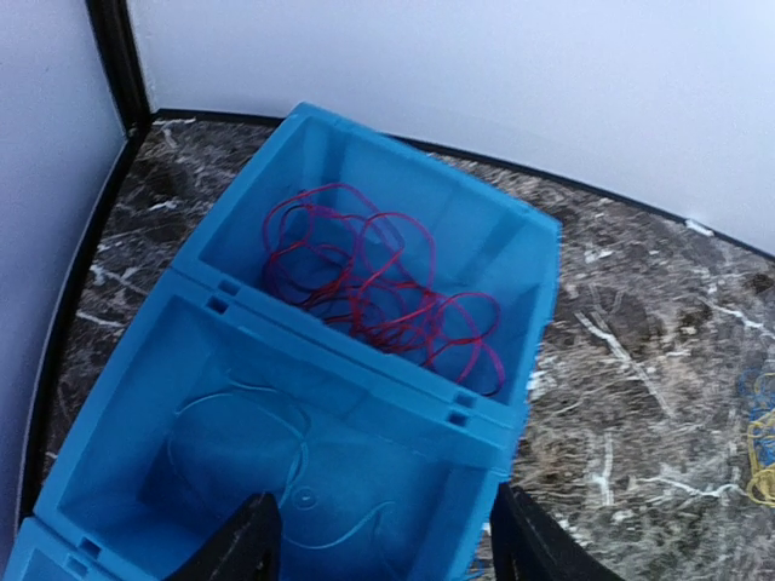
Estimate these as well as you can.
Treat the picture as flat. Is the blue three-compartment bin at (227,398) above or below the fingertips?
above
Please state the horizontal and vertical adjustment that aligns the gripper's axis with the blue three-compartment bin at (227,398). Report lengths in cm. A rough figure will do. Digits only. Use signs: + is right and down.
-11, 10
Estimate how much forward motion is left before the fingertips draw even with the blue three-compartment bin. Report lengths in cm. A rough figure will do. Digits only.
16
